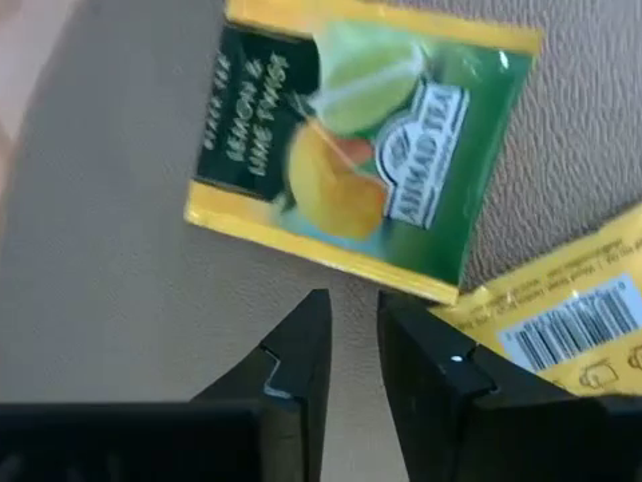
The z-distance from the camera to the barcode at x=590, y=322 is ninety-eight millimetres.
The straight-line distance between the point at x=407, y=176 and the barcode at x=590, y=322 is fifty-three millimetres.
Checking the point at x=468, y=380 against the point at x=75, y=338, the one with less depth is the point at x=468, y=380.
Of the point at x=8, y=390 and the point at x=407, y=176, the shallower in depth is the point at x=407, y=176.
